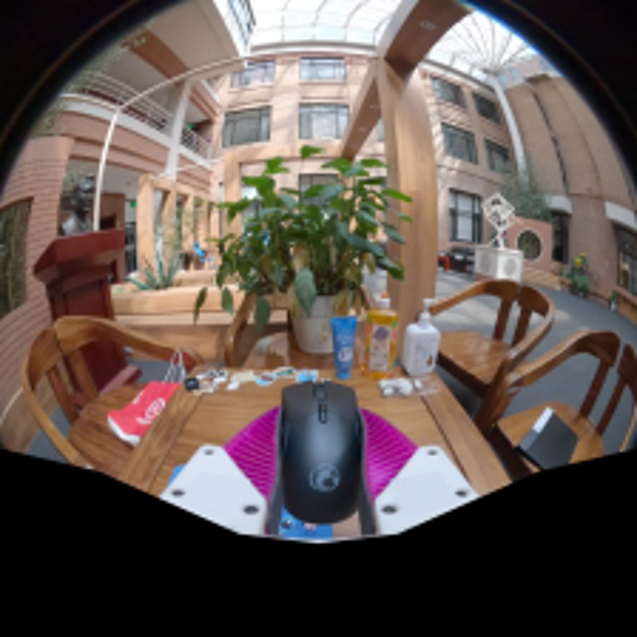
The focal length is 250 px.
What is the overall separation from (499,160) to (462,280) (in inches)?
219.97

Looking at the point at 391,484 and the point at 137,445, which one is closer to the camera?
the point at 391,484

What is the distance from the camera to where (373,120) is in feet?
7.59

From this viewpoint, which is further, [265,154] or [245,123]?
[245,123]

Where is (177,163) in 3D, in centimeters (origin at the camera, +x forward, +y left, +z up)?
(488.4, 380.8, 416.1)

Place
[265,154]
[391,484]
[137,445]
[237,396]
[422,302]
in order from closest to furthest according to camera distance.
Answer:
[391,484] < [137,445] < [237,396] < [422,302] < [265,154]

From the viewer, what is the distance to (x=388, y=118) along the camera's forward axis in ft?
4.49

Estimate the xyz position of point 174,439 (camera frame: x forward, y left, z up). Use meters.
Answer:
(0.382, 0.282, -0.238)

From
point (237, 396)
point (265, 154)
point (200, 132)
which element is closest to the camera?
point (237, 396)

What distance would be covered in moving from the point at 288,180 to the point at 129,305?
218.08 inches

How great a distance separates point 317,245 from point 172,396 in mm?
806

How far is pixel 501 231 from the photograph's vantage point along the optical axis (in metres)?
4.58

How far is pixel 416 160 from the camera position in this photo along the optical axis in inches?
54.01

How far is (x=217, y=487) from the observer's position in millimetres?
70

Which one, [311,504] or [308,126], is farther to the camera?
[308,126]

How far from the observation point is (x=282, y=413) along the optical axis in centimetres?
14.6

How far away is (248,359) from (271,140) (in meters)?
7.03

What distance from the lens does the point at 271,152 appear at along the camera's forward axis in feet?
13.07

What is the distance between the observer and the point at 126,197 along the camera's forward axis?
448.3cm

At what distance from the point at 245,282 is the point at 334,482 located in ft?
3.47

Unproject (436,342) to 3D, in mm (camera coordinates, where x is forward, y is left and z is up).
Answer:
(581, -298, -63)

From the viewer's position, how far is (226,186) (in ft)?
13.68

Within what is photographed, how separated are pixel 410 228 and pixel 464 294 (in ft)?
1.87
